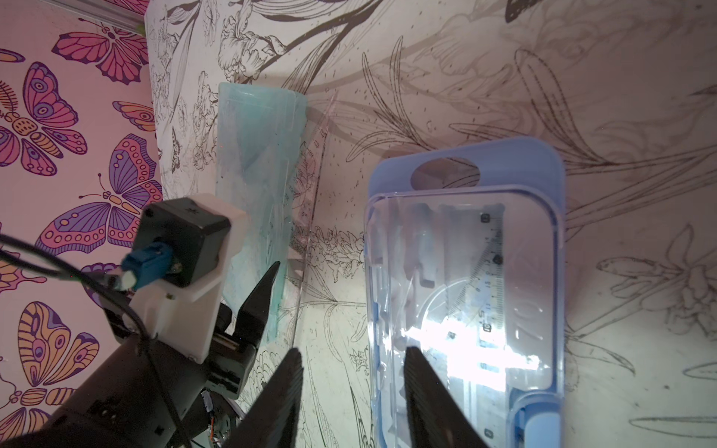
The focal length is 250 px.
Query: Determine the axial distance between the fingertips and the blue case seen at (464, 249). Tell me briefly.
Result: 1.9 inches forward.
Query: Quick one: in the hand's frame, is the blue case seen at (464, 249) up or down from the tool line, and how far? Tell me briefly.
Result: 0.6 inches up in the wrist view.
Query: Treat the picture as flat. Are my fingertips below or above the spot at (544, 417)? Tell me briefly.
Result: The fingertips appear above the spot at (544, 417) in the picture.
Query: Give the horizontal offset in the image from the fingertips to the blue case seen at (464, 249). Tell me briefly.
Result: About 2.3 inches right, I think.
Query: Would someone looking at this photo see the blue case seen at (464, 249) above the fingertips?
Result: Yes.
